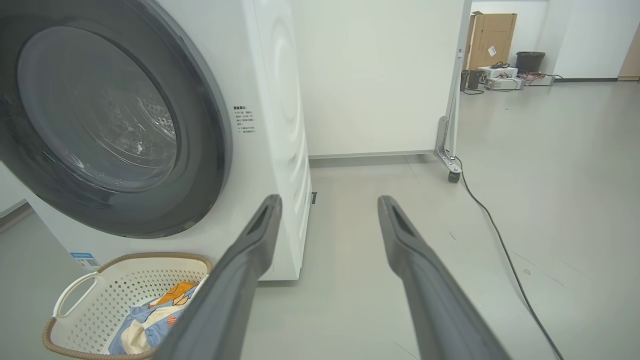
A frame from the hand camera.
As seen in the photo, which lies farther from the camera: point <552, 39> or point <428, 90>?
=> Point <552, 39> is farther.
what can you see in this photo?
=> a white washing machine with a dark round door, a basket of clothes, a white panel on a wheeled stand, a black cable on the floor, and some odds and ends in the background.
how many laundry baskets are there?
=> there's just one laundry basket.
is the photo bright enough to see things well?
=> yes, the room is brightly and evenly lit.
